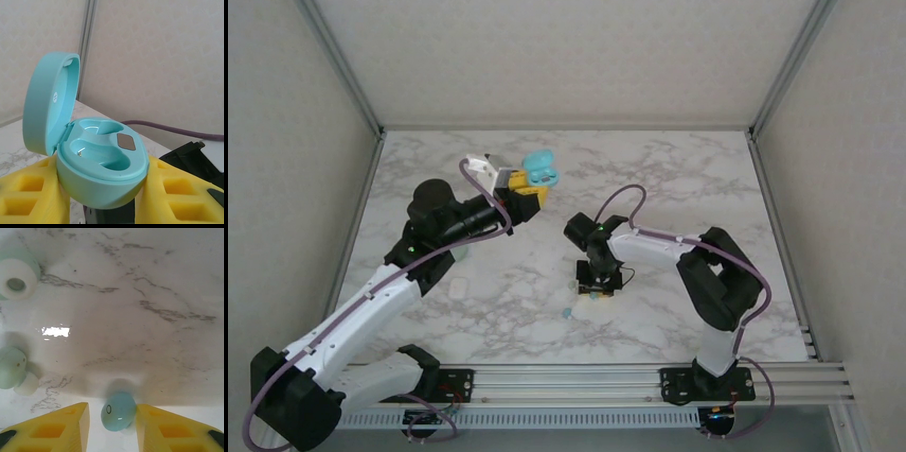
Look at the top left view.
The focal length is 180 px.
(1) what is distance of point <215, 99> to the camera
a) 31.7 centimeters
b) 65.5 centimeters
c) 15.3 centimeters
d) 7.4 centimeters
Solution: b
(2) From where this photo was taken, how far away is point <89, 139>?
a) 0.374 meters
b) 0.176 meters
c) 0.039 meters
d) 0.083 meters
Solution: d
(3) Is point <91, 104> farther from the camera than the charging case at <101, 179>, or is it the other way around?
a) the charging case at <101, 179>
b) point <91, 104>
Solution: b
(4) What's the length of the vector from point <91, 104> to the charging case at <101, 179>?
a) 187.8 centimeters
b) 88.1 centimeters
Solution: b
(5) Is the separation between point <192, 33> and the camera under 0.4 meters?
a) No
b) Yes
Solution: a
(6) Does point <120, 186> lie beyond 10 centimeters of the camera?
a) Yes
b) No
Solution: b
